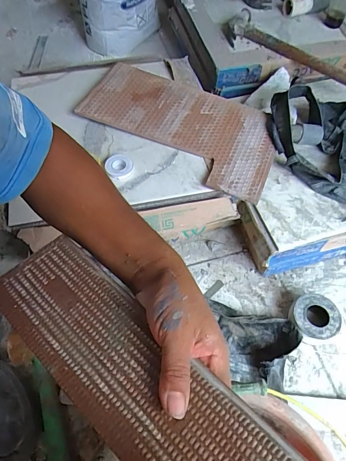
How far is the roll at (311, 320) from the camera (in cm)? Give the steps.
Edge pixels: (288, 317), (341, 317)
True size ~ 9.9 cm
Size in the image = 341 - 288 = 53 px
Focal length ~ 340 px
Depth = focal length * true size / size in the image = 340 * 9.9 / 53 = 63.5 cm
